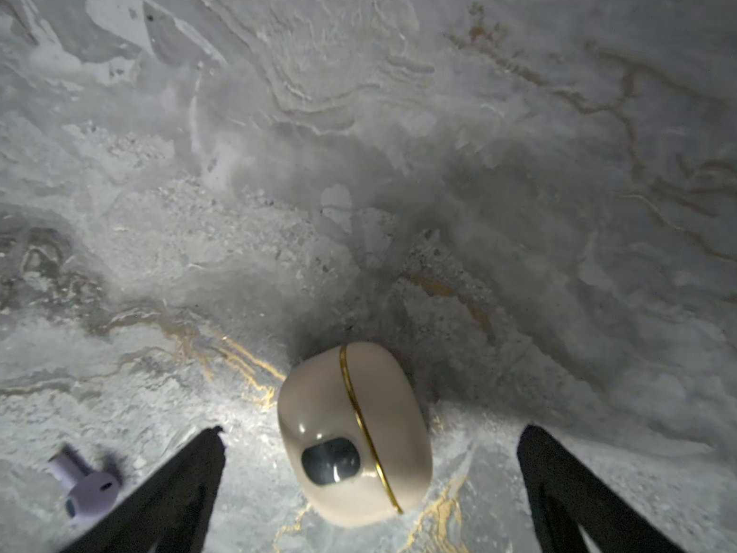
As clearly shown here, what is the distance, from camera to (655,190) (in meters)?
0.10

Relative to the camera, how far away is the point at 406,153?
110 mm

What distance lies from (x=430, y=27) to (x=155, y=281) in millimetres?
134

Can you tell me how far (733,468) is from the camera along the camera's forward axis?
0.353 ft

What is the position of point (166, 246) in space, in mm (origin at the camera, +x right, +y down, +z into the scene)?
(-79, -11, 124)

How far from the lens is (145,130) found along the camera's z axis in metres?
0.12

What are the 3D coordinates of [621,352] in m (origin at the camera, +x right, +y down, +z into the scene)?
(0.086, 0.024, 0.108)

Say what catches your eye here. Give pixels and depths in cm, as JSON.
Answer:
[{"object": "cream charging case", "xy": [351, 400], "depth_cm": 9.7}]

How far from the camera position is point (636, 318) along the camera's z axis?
0.11 meters

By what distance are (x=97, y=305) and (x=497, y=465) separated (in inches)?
6.54

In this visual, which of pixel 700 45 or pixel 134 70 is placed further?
pixel 134 70

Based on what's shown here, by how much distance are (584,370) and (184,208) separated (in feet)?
0.51

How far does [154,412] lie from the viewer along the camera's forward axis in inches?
5.18

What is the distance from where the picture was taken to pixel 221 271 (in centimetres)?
12.2

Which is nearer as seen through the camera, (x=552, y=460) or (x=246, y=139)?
(x=552, y=460)

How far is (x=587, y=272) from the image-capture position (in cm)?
10.7

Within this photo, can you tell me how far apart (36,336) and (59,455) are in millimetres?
48
